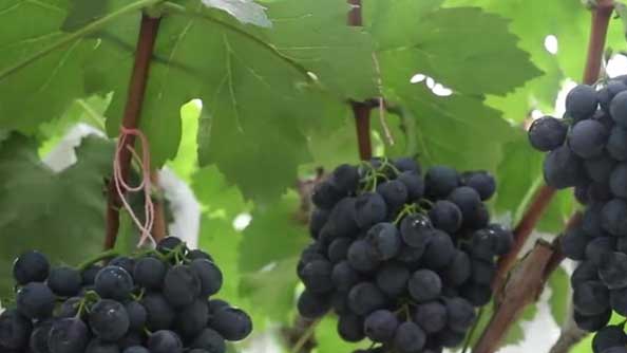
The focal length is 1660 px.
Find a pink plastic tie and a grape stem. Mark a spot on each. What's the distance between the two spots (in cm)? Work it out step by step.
Pink plastic tie: at (140, 186), depth ≈ 88.3 cm
Grape stem: at (131, 119), depth ≈ 91.4 cm
Offset across the image ≈ 3.8 cm
Depth offset = 91.4 − 88.3 = 3.1 cm
Total distance = √(offset across the image² + depth offset²) = √(3.8² + 3.1²) = 4.9 cm
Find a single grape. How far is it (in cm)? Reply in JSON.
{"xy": [182, 285], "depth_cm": 81.0}
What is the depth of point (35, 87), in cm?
98.3
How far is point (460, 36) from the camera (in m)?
0.988
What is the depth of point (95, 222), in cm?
103.8
